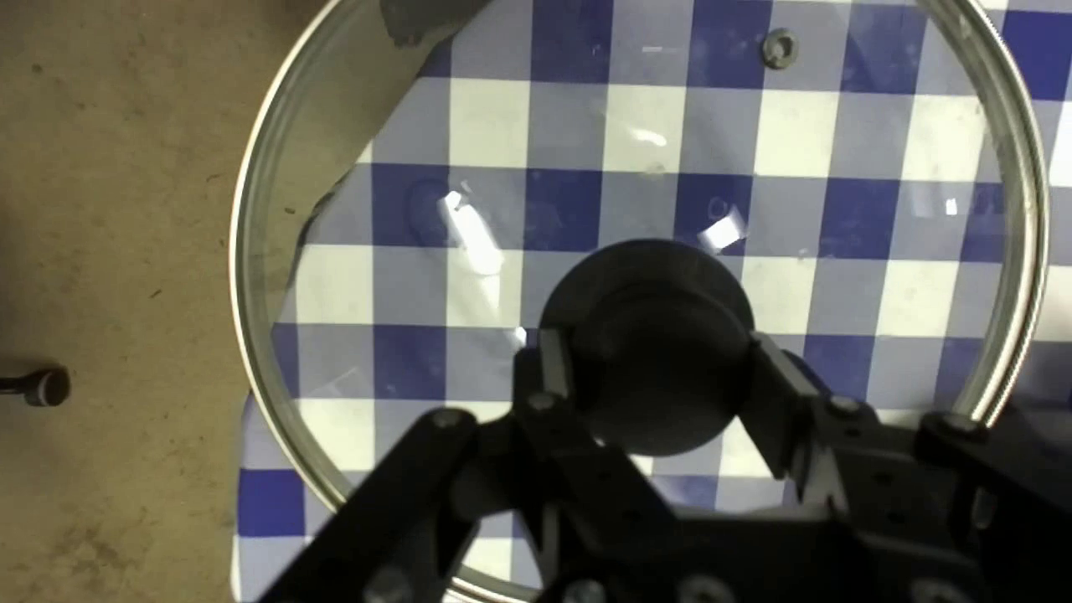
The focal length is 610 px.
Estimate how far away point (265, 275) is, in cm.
20.4
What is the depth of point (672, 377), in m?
0.153
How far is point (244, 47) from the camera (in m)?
1.108
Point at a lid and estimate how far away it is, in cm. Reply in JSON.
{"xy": [749, 128], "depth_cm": 32.6}
